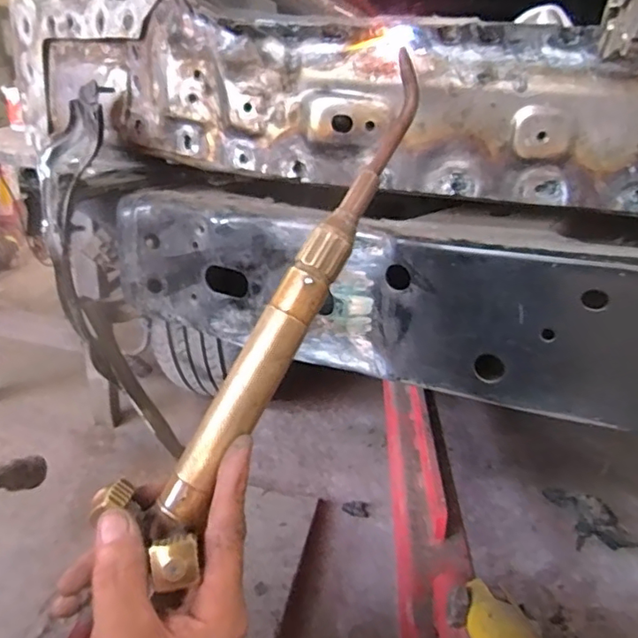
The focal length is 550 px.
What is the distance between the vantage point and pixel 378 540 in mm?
1035

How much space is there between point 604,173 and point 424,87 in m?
0.123

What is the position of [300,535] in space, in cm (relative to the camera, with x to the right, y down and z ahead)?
(-3.4, 39.1, 99.3)

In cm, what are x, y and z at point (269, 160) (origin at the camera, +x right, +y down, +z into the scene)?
(-3.7, -11.8, 41.0)

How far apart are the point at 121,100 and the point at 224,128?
0.132 metres

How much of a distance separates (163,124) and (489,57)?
26.5 cm

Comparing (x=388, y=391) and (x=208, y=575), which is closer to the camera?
(x=208, y=575)

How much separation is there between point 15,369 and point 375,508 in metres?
0.938

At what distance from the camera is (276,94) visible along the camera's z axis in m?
0.392

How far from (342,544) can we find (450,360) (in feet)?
2.457

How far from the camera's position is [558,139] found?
0.337 meters

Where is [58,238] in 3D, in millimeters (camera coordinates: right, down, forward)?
(-225, -70, 477)

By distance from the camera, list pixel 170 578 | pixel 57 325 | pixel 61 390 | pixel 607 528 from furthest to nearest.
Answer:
pixel 61 390
pixel 57 325
pixel 607 528
pixel 170 578

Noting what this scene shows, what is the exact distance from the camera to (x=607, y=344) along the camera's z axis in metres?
0.329

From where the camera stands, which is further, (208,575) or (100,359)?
(100,359)

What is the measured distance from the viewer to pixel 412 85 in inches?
12.75

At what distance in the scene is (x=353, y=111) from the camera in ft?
1.212

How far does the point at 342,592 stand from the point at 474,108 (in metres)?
0.826

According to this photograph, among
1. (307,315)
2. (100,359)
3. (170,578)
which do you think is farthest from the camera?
(100,359)

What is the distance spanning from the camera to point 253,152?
41.6 cm

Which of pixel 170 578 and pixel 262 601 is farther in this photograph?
pixel 262 601

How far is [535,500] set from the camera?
3.752ft

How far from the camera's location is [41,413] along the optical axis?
1284mm
